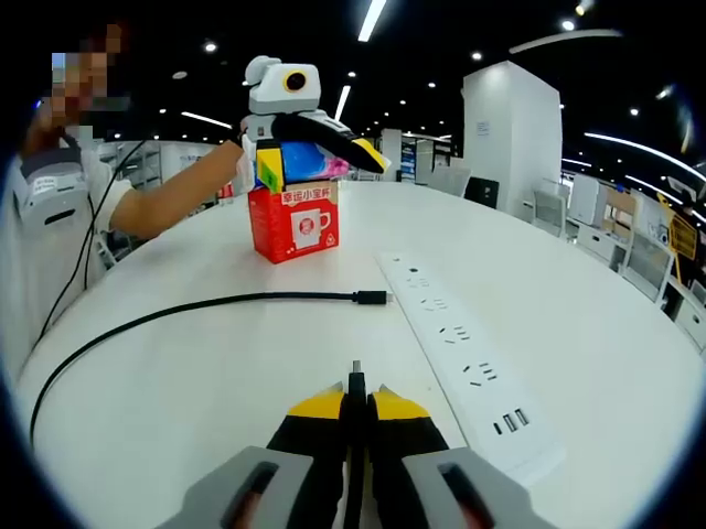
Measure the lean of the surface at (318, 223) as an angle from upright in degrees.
about 1 deg
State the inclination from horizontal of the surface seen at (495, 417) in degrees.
about 0 deg
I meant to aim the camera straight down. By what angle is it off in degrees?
about 66 deg
